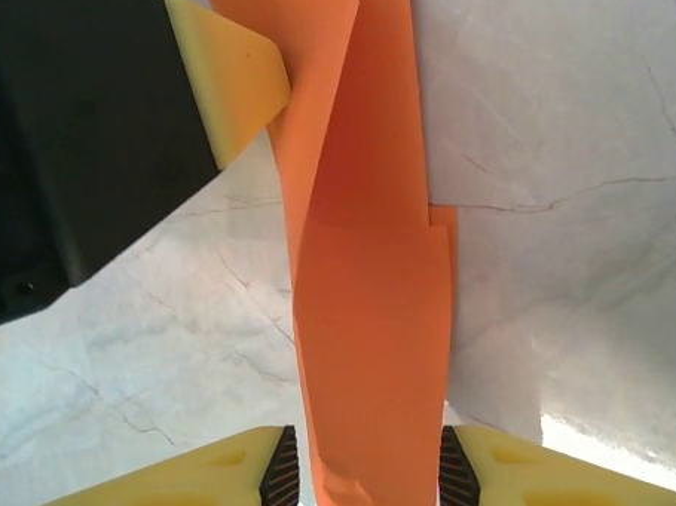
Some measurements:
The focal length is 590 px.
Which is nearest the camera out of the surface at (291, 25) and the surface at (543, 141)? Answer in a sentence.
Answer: Of the two, the surface at (291, 25) and the surface at (543, 141), the one nearest the camera is the surface at (543, 141).
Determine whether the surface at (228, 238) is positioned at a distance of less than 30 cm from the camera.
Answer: yes
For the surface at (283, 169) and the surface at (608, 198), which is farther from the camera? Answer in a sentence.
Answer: From the camera's viewpoint, the farther of the surface at (283, 169) and the surface at (608, 198) is the surface at (283, 169).
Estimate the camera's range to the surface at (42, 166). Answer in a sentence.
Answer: Relative to the camera, the surface at (42, 166) sits at a depth of 10 cm.
